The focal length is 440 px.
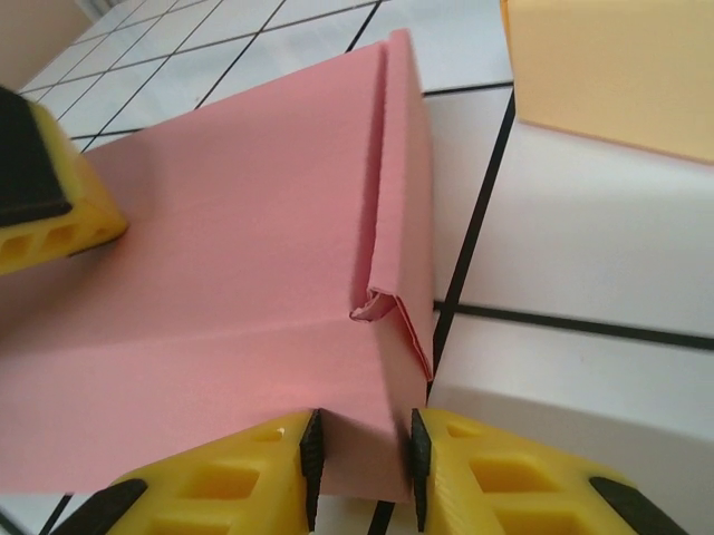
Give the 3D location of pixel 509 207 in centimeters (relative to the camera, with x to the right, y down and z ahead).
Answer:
(4.7, -2.0, 13.5)

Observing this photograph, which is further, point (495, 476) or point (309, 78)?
point (309, 78)

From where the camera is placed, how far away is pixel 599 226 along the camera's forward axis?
4.67 inches

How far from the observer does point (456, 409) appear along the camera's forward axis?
4.15 inches

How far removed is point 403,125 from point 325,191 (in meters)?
0.027

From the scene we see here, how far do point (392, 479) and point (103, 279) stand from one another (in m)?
0.093

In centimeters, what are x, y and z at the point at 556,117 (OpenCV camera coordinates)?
(6.4, -4.9, 14.0)

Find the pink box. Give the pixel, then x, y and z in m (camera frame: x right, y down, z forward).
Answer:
(245, 256), at (-0.026, -0.004, 0.103)

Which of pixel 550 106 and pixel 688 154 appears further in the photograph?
pixel 550 106

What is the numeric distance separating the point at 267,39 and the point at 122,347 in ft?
0.874

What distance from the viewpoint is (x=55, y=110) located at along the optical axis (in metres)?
0.408

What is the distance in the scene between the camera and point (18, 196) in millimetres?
94

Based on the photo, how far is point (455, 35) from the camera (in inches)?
8.11

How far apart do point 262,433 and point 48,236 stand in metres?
0.078

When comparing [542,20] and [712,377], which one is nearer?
[712,377]

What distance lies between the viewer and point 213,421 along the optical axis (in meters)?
0.101

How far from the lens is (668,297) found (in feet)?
0.332

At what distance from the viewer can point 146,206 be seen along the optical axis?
0.450 feet
